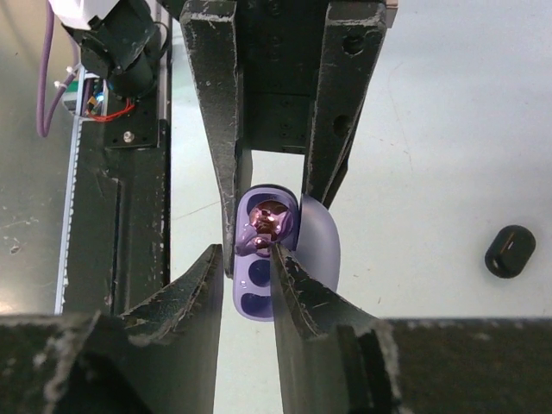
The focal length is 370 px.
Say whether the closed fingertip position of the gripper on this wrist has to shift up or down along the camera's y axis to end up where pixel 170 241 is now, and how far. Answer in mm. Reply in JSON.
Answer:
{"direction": "down", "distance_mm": 25}

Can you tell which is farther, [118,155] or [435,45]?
[435,45]

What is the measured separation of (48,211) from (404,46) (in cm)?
53.8

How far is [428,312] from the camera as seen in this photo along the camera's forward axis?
43.2 cm

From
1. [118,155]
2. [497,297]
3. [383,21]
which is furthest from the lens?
[118,155]

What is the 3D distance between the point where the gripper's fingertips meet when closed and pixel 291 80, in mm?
81

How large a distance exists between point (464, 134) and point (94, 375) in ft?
1.801

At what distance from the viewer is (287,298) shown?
92mm

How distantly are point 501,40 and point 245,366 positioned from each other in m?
0.565

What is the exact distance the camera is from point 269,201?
0.162 meters

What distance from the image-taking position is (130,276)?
0.430m

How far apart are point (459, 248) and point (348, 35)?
39.0 cm

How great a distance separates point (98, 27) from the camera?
0.363m

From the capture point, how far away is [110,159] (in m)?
0.473

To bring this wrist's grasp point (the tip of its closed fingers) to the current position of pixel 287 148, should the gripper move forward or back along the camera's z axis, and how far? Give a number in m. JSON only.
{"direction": "forward", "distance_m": 0.070}

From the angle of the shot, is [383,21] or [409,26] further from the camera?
[409,26]

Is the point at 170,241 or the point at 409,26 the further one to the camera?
the point at 409,26

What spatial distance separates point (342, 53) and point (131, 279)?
37.9cm

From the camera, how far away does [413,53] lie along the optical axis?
0.540 metres

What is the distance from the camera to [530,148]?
1.637ft

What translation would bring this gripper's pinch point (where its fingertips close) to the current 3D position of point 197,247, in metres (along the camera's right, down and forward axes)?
(-0.084, 0.032, 0.298)

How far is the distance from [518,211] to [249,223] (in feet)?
1.434

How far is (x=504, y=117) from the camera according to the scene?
0.512m

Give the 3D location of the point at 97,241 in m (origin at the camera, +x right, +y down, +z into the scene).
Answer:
(-0.221, 0.042, 0.440)

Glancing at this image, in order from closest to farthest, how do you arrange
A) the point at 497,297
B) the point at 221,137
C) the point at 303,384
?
the point at 303,384 → the point at 221,137 → the point at 497,297

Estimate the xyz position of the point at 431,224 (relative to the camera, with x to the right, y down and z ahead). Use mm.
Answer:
(187, 22, 464)

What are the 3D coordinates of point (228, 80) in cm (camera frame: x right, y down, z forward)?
(-1.9, -5.2, 15.0)
